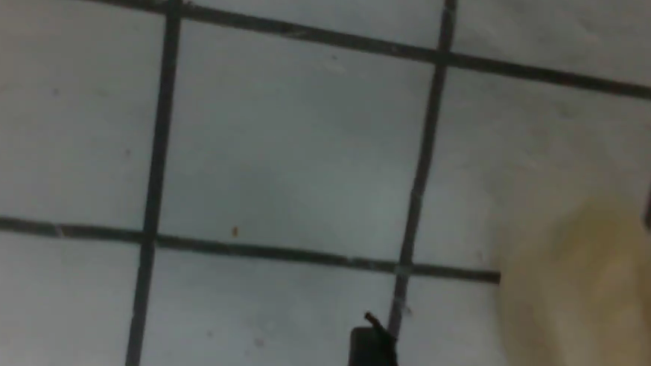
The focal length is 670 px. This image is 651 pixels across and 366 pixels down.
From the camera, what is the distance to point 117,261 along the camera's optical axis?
120 millimetres

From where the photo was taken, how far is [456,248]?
0.14 m

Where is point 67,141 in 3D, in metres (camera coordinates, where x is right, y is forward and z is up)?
(-0.045, 0.116, 0.007)

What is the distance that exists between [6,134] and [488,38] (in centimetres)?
8.9

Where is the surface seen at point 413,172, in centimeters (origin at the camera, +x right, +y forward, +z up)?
(1.7, 13.2, 0.2)

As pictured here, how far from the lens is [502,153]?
0.446 ft

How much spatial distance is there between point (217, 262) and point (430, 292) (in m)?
0.04

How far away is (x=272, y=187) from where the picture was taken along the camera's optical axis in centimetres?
12.5

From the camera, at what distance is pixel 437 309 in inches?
5.48

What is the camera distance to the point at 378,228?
0.13m

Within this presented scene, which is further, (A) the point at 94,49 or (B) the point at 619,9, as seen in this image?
(B) the point at 619,9

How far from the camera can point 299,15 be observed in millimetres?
122

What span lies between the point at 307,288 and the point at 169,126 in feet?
0.13

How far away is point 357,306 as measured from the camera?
0.13 m

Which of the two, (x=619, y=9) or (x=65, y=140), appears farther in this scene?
(x=619, y=9)

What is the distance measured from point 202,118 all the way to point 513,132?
0.201ft

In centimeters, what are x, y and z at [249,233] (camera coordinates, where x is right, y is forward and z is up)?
(-1.4, 12.5, -1.0)

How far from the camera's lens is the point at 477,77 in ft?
0.43

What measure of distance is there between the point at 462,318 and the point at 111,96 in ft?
0.27

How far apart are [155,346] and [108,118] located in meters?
0.04
